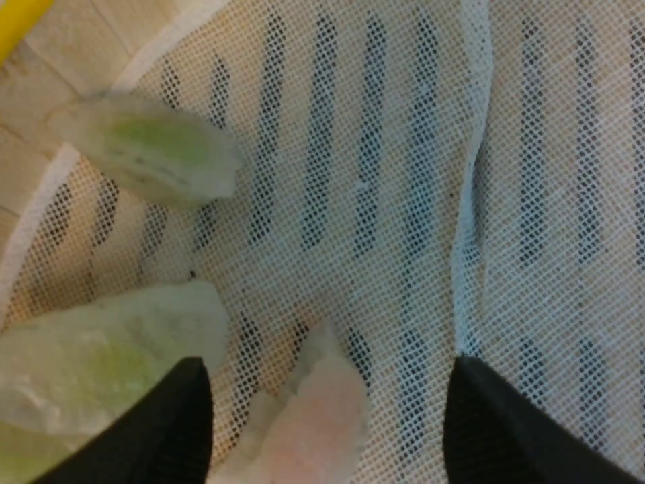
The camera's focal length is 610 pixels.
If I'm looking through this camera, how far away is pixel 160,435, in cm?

about 8.5 centimetres

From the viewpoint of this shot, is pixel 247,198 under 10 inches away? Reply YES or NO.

YES

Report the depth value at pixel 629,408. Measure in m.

about 0.143 metres

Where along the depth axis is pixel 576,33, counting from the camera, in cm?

about 16.1 centimetres

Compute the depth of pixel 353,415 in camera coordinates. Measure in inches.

about 5.4 inches

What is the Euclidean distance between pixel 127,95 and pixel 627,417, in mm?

about 146 millimetres

